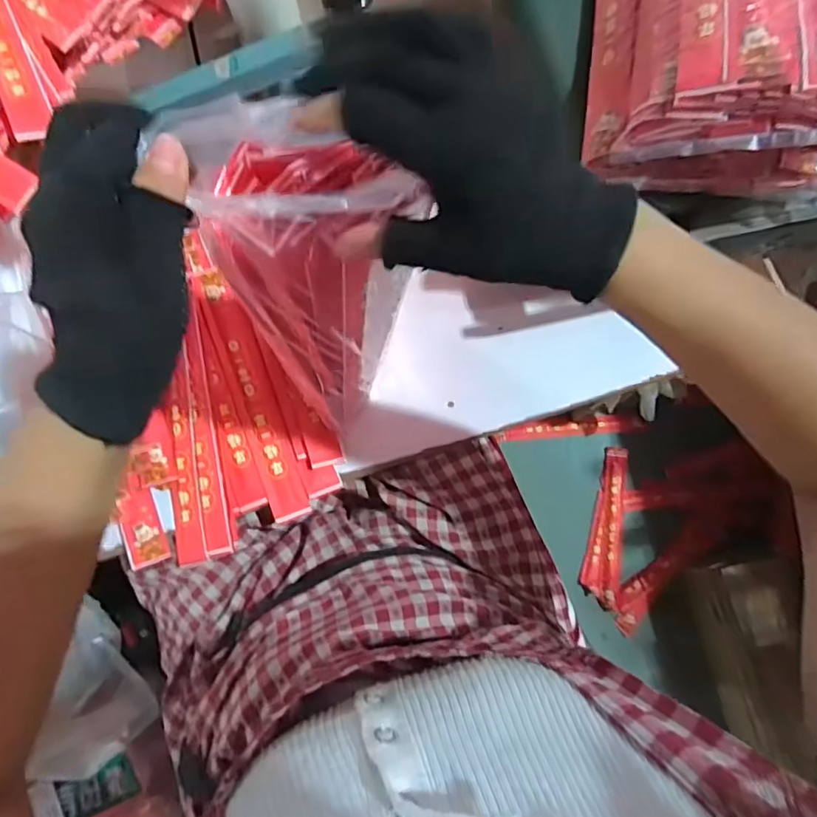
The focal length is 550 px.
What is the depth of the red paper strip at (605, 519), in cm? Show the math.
Endpoints: (612, 447), (601, 607)
Real size: about 28.5 cm
Size in pixels = sqrt((612 - 601)^2 + (607 - 447)^2) = 160 px
Distance from the camera = focal length * real size / size in pixels = 550 * 28.5 / 160 = 98.0 cm
